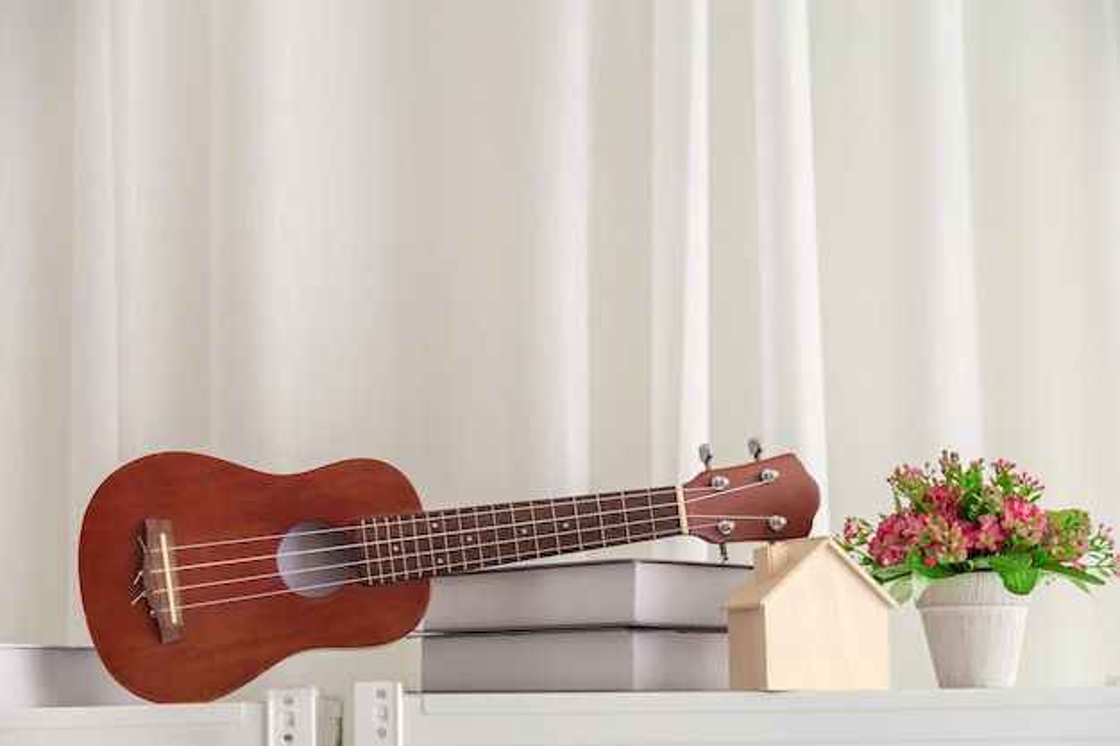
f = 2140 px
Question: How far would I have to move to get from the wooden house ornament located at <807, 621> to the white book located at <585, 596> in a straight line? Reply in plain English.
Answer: approx 0.16 m

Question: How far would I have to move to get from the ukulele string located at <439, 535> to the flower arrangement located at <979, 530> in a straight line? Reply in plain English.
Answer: approx 0.38 m

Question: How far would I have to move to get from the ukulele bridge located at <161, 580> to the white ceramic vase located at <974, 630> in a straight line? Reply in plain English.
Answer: approx 0.56 m

